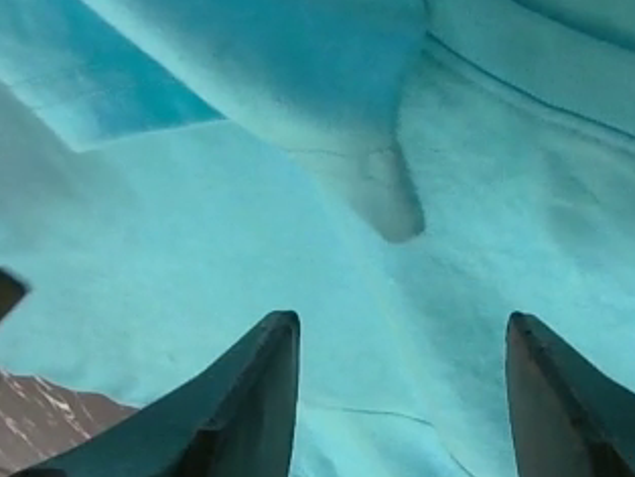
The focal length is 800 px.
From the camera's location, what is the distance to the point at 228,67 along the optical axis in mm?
159

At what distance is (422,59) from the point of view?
0.152 m

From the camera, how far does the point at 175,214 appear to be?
0.255m

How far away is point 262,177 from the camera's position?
0.696 feet

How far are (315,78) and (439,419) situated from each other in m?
0.121

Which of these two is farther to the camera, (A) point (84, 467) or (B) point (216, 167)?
(B) point (216, 167)

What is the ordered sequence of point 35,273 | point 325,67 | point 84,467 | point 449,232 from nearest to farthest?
1. point 84,467
2. point 325,67
3. point 449,232
4. point 35,273

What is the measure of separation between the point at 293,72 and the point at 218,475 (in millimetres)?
89

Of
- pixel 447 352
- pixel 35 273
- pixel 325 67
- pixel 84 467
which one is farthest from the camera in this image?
pixel 35 273

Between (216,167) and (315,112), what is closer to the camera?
(315,112)

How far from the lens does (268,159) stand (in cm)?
20.5

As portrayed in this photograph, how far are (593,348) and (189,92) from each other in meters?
0.110

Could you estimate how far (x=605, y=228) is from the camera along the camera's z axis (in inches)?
5.94

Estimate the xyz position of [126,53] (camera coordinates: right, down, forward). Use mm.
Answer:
(-44, -43, 191)

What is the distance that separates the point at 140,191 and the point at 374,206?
0.108 metres

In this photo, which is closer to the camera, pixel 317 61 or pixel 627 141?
pixel 627 141

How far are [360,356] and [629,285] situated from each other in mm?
103

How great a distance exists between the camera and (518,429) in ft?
0.437

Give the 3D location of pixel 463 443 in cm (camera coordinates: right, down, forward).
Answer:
(4.3, 6.1, 23.3)

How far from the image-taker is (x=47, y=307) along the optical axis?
391 millimetres

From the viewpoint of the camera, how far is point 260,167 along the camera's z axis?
0.210 m

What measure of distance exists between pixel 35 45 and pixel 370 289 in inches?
4.05

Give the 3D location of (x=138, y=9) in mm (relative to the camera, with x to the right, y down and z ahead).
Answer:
(-36, -46, 164)
